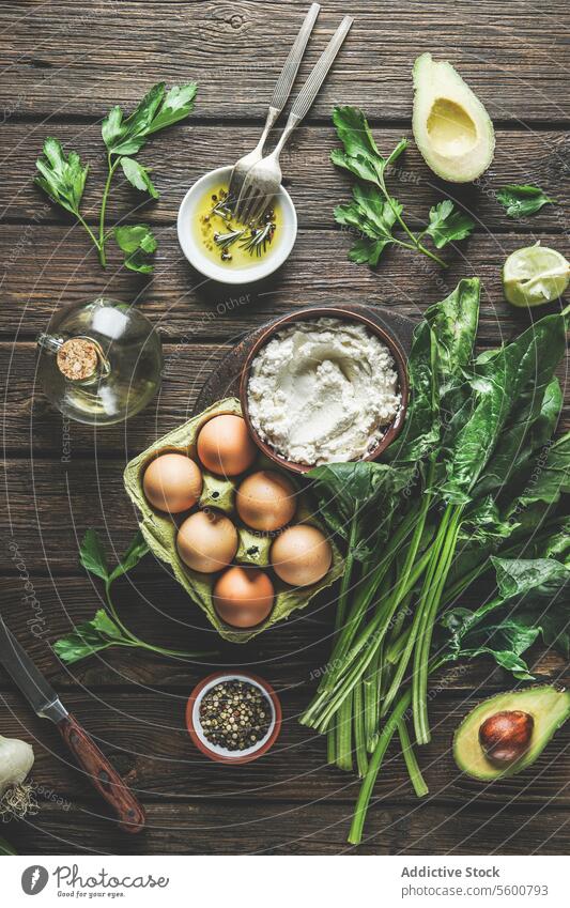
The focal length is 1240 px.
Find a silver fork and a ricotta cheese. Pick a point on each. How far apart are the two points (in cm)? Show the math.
Silver fork: at (270, 164), depth ≈ 95.7 cm
Ricotta cheese: at (323, 391), depth ≈ 91.1 cm
Difference in the image plane ≈ 18.2 cm
Depth difference = 95.7 − 91.1 = 4.6 cm
Straight-line distance = √(difference in the image plane² + depth difference²) = √(18.2² + 4.6²) = 18.8 cm
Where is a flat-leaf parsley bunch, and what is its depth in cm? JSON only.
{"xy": [119, 155], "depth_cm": 96.9}
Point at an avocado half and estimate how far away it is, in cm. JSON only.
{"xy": [450, 122], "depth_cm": 96.8}
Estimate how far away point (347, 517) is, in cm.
89.8
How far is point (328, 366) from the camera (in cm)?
91.0
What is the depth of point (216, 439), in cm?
89.8
